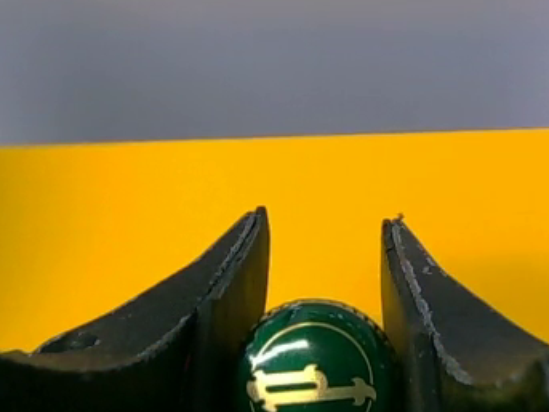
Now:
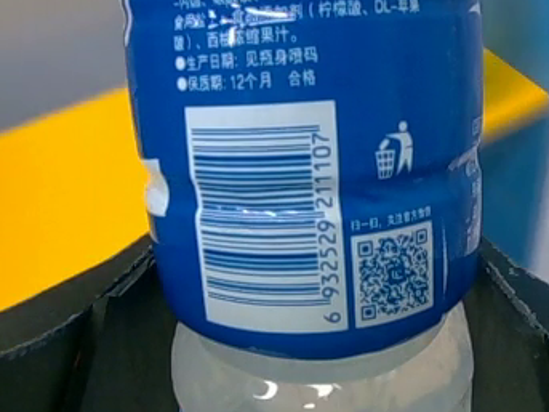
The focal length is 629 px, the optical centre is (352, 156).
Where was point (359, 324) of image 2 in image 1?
out of view
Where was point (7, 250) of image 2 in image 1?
[74, 311]
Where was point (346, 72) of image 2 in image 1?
moved
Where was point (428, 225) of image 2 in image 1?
moved
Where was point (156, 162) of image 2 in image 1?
moved
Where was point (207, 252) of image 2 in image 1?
moved
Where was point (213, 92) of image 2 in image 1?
out of view
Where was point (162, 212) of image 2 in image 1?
moved
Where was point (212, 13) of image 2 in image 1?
out of view
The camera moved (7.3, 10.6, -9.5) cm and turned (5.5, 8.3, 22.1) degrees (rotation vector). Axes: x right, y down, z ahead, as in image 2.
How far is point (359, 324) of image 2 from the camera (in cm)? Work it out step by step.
Match in image 1: out of view, so can't triangulate
Estimated depth ≈ 9.5 cm
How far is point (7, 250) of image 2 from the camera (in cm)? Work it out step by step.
Match in image 1: (74, 311)
Lens distortion: small
Without the rotation = (74, 311) rotated by (-5.5, -8.3, -22.1) degrees = (49, 513)
Disparity in y = 513 - 250 = 263 px
Pixels from centre = 513 - 156 = 357 px
Depth = (focal length * move down - pixels from centre * move ahead) / disparity = (629 * 10.6 - 357 * (-9.5)) / 263 = (6667.4 - (-3391.5)) / 263 = 10058.9 / 263 = 38.2 cm
